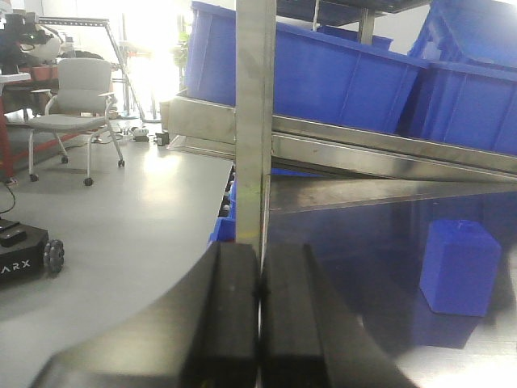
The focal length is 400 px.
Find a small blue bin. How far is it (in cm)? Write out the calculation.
Position in the image: (462, 250)
Endpoints: (452, 314), (468, 221)
Apparent size = √((468 − 452)² + (314 − 221)²) = 94 px
Real size ≈ 8.2 cm
Distance from the camera = focal length × real size / apparent size = 400 × 8.2 / 94 = 34.9 cm
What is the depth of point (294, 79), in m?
0.783
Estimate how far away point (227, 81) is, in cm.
75.4
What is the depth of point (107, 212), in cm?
221.4
